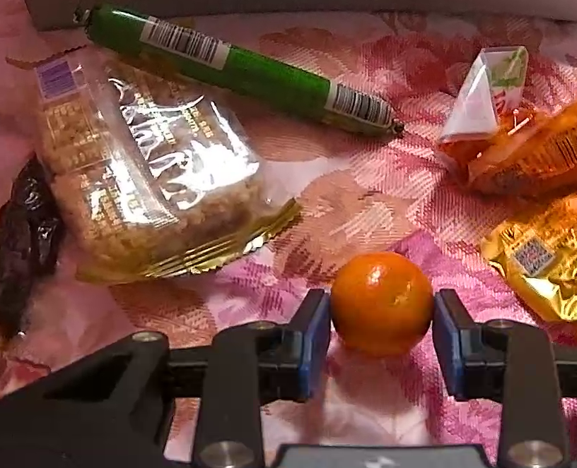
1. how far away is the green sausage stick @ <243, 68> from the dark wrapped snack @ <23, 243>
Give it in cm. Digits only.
10.8
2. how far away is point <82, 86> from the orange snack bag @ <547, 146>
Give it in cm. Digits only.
18.0
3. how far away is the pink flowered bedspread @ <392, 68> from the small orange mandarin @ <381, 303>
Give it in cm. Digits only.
14.1
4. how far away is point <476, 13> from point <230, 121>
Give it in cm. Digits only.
16.7
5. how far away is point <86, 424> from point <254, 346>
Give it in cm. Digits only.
3.9
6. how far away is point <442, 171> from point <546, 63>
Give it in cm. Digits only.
10.8
